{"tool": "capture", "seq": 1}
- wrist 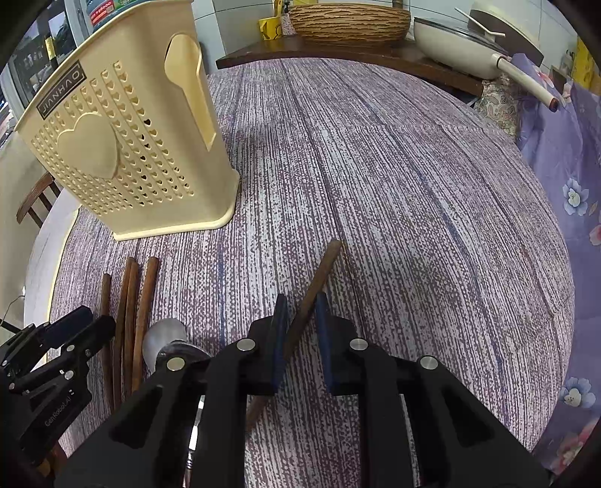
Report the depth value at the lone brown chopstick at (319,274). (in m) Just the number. 0.138
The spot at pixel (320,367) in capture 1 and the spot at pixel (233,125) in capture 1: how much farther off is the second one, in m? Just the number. 0.132
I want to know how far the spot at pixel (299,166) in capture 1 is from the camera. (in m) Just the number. 0.190
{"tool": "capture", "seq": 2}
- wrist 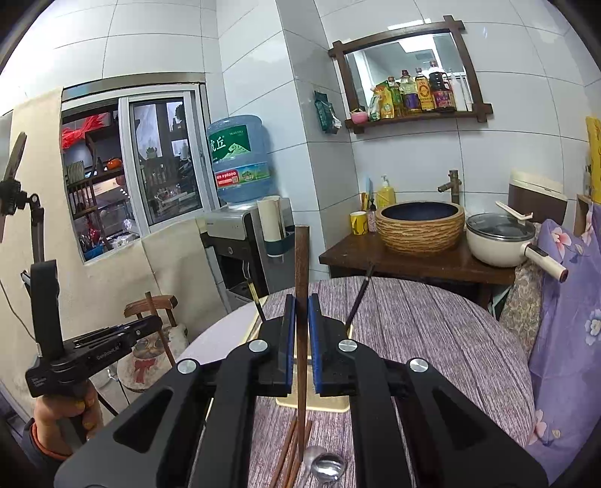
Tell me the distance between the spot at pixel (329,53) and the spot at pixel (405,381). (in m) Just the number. 1.454
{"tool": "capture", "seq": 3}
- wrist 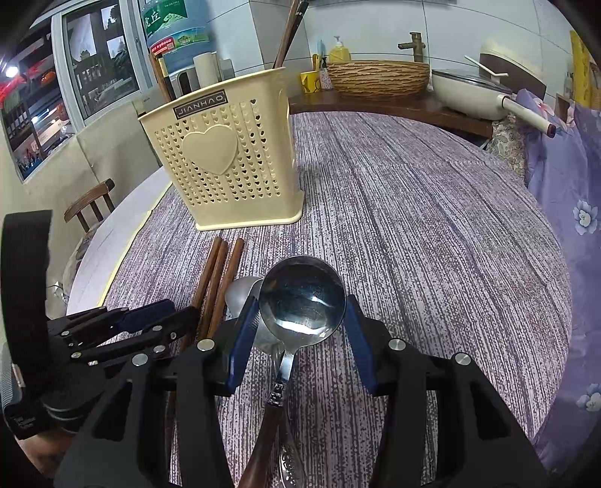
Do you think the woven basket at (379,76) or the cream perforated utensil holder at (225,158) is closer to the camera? cream perforated utensil holder
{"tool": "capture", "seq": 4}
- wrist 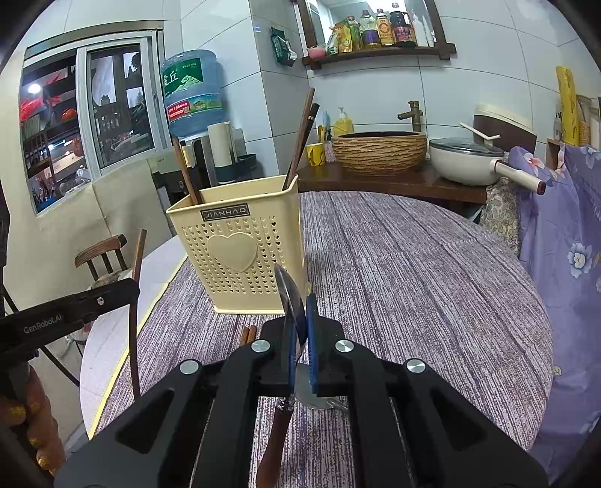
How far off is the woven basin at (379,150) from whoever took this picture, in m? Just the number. 0.681
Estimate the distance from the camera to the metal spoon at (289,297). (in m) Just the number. 0.109
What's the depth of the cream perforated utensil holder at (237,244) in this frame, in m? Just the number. 0.231
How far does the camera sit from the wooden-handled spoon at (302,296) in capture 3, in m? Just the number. 0.109
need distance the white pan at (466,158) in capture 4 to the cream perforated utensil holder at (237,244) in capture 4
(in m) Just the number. 0.660
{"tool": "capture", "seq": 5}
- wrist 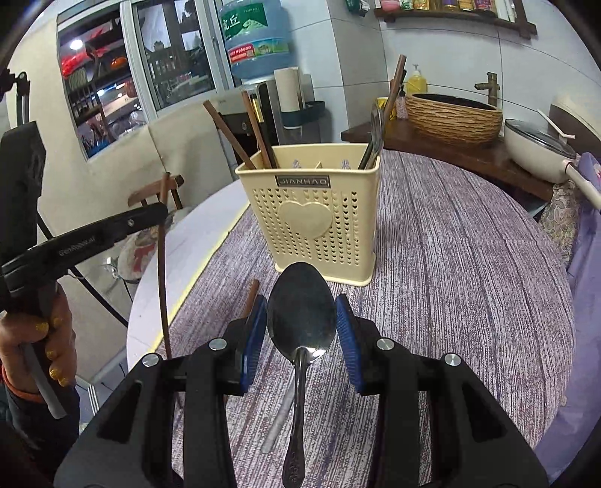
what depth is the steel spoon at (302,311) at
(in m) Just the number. 0.108
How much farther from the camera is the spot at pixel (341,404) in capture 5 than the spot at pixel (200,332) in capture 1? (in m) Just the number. 0.051
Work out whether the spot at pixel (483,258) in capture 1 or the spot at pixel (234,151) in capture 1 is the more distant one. spot at pixel (234,151) in capture 1
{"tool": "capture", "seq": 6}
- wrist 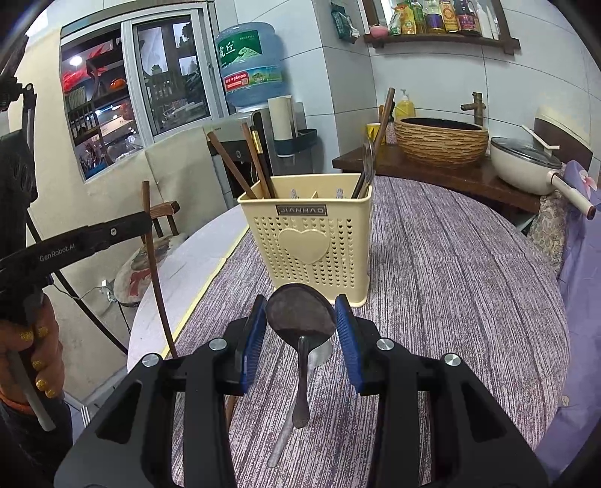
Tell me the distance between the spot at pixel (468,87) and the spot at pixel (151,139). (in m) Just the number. 1.425
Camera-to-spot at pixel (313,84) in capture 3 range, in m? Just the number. 0.876
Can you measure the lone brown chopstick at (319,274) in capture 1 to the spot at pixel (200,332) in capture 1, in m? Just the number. 0.083
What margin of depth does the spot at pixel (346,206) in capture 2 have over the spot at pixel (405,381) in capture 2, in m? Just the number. 1.097
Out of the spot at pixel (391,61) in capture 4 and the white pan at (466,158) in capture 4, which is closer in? white pan at (466,158) in capture 4
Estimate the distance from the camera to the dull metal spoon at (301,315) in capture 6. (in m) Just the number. 0.109
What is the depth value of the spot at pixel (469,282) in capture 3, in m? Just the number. 0.156
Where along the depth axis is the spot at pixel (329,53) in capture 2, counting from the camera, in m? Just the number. 0.981
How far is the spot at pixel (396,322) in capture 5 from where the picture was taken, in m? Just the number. 0.230
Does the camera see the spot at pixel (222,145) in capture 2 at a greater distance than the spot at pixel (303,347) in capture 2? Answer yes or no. yes
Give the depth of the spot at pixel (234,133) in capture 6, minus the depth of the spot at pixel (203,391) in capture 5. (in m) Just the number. 0.792
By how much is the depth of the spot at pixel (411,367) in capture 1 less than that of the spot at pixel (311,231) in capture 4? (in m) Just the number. 0.404
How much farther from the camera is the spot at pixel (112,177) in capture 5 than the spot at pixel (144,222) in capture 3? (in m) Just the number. 0.367
